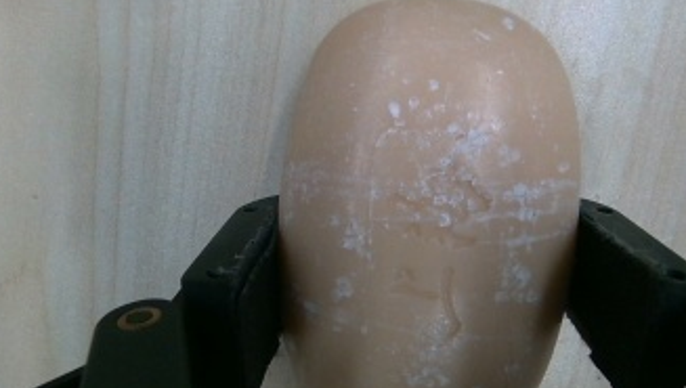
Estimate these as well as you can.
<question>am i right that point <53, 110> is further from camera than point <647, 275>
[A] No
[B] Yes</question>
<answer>[B] Yes</answer>
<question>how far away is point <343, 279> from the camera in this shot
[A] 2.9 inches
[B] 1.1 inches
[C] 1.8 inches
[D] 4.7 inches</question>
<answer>[A] 2.9 inches</answer>
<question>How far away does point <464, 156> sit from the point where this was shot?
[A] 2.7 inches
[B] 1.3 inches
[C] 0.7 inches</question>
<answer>[A] 2.7 inches</answer>
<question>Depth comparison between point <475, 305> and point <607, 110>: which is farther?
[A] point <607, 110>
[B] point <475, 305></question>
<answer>[A] point <607, 110></answer>
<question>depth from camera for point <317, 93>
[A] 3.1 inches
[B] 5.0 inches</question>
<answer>[A] 3.1 inches</answer>
